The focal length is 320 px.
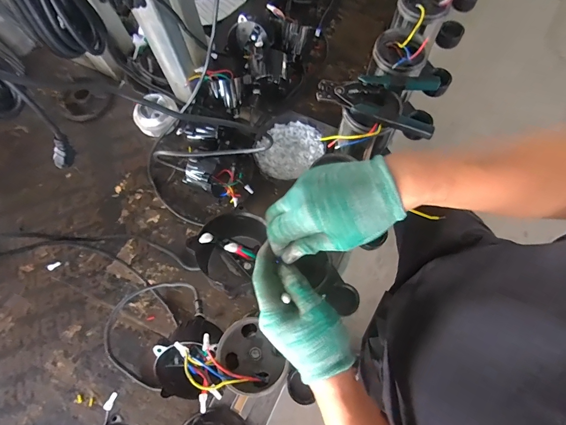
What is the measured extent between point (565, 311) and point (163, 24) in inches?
23.72

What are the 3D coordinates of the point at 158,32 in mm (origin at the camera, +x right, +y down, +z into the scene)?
(-204, -295, 529)

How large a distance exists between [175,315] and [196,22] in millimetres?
549

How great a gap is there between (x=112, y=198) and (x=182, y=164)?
162 mm

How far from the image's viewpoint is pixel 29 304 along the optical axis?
2.014 ft

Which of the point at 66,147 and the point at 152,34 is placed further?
the point at 152,34

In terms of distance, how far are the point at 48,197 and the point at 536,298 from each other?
833 mm

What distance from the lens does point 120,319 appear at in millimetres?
595

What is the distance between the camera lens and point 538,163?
296mm

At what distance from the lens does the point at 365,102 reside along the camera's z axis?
0.50 meters

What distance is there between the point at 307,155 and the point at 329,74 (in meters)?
0.26

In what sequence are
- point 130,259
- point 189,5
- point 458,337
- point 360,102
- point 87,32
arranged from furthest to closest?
point 130,259 → point 189,5 → point 360,102 → point 87,32 → point 458,337

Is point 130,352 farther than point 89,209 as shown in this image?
No

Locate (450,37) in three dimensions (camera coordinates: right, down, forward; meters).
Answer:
(0.382, -0.397, 0.735)

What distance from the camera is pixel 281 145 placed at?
2.209 feet

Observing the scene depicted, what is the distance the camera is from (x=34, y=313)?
24.01 inches

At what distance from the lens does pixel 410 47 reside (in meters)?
0.57

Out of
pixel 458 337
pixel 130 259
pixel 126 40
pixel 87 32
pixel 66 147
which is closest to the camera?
pixel 458 337

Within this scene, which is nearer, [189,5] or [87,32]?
[87,32]

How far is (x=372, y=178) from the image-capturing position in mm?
295

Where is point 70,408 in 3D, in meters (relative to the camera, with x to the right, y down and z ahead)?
(-0.361, 0.334, 0.550)

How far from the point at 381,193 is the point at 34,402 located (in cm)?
67.2

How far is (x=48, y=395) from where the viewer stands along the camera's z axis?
558 millimetres
